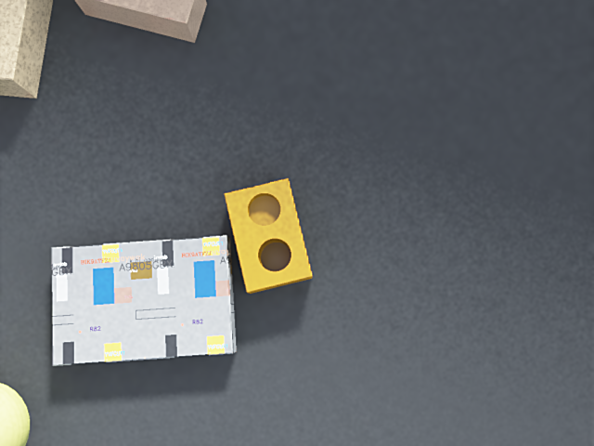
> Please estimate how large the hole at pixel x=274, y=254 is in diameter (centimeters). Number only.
2.0
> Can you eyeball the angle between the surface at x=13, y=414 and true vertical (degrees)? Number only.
15
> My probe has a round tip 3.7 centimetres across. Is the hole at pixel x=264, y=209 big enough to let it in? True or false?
false
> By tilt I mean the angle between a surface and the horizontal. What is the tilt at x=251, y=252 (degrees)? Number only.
0
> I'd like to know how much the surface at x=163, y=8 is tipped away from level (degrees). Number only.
0
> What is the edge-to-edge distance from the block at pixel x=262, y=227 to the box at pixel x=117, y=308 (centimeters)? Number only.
0.5
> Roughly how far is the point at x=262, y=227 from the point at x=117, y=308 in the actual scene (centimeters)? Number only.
10.1
